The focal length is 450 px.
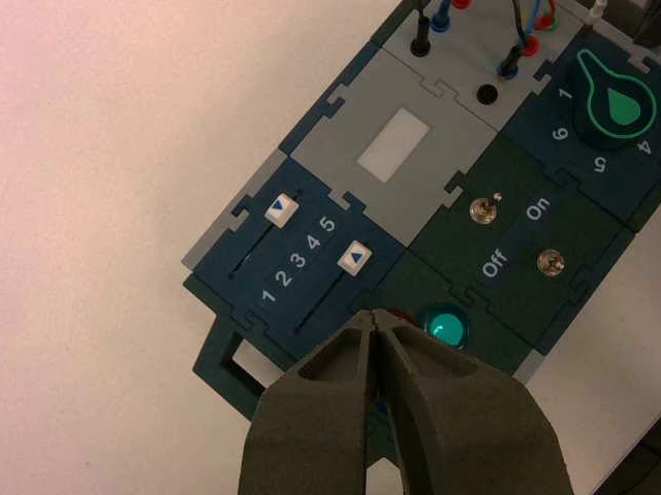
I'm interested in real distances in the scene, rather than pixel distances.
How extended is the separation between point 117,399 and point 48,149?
231mm

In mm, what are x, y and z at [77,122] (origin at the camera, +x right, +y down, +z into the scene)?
(-227, -113, 409)

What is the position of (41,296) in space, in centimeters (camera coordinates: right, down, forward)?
(-24.8, 4.2, 38.9)

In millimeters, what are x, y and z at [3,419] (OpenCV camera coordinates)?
(-273, 144, 377)

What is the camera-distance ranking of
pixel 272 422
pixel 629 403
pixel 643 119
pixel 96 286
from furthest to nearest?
pixel 96 286
pixel 629 403
pixel 643 119
pixel 272 422

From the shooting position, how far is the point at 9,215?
1.318ft

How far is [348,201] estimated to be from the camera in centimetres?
29.3

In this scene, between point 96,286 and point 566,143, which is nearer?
point 566,143

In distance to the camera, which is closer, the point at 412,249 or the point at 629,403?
the point at 412,249

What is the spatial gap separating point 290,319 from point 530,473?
0.22 m

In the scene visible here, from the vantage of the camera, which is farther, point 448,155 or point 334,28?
point 334,28

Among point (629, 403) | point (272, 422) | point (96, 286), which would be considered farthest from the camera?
point (96, 286)

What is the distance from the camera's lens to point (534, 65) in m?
0.30

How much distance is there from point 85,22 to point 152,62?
3.13 inches

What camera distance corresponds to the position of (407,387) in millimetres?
91

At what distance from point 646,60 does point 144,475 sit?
48.4 centimetres

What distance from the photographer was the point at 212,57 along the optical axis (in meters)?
0.41

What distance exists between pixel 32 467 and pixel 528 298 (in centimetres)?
40.9

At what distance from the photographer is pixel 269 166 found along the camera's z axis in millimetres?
301

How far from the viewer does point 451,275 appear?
281 mm

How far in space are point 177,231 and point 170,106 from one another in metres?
0.11

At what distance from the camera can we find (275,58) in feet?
1.32

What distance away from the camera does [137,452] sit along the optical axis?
1.203ft
